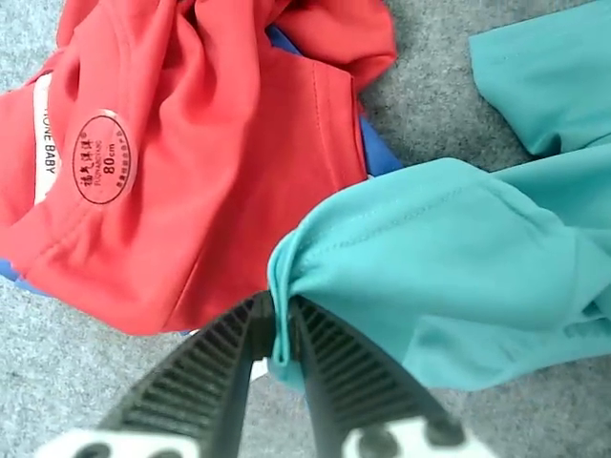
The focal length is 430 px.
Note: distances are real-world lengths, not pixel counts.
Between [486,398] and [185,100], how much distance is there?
0.219 metres

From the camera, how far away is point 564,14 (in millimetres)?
220

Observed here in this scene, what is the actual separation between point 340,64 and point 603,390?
0.737ft

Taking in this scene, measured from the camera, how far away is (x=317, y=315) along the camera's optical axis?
0.119m

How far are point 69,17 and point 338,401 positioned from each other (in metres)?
0.252

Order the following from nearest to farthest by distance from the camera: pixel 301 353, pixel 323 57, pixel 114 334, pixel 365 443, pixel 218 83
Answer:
1. pixel 365 443
2. pixel 301 353
3. pixel 218 83
4. pixel 323 57
5. pixel 114 334

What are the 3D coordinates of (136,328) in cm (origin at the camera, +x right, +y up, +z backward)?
(-5.8, -3.4, -15.0)

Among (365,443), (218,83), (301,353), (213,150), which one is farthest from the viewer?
(218,83)

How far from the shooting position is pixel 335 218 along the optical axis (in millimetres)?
141

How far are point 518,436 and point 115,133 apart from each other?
0.841ft

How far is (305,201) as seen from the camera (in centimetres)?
18.5

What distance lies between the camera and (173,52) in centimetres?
17.4

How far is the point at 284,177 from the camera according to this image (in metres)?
0.181

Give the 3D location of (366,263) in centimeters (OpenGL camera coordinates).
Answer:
(2.0, -1.1, -14.2)

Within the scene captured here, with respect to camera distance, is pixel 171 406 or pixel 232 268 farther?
pixel 232 268

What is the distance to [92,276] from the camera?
0.153 m

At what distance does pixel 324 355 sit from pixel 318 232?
0.160 feet

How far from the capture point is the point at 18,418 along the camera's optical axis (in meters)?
0.286

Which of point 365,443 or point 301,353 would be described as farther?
point 301,353

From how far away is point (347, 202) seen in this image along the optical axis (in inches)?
5.56

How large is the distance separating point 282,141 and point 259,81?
0.096 ft

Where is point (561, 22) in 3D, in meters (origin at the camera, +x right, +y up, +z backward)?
(0.128, 0.104, -0.215)

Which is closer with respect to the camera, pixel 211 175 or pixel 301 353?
pixel 301 353
